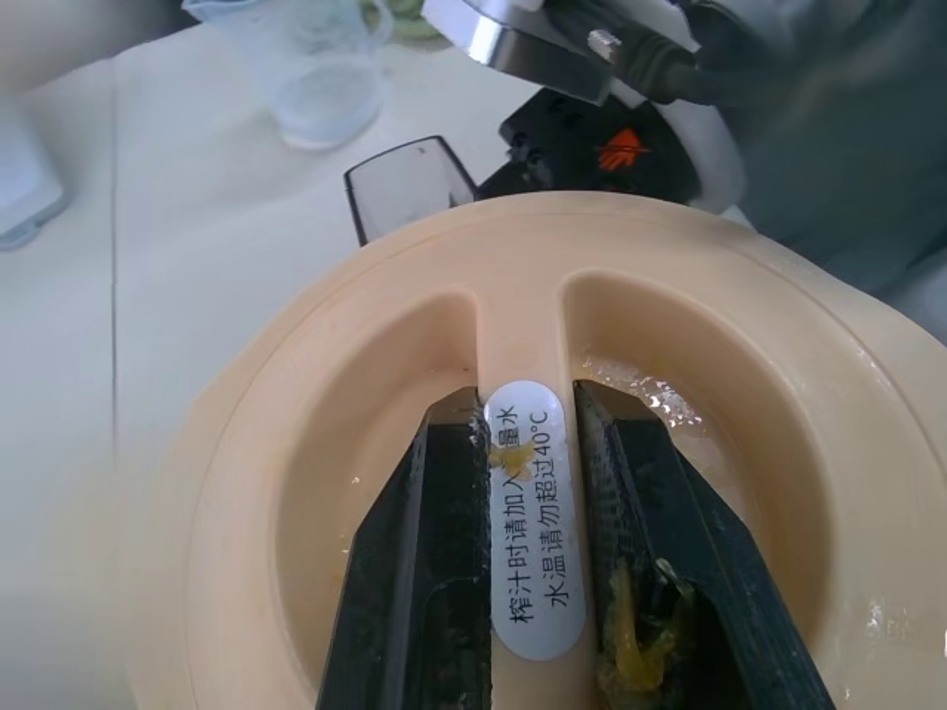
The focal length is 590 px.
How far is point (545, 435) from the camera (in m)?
0.089
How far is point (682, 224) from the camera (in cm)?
11.7
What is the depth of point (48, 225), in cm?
39.0
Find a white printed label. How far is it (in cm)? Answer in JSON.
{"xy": [531, 518], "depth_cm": 8.1}
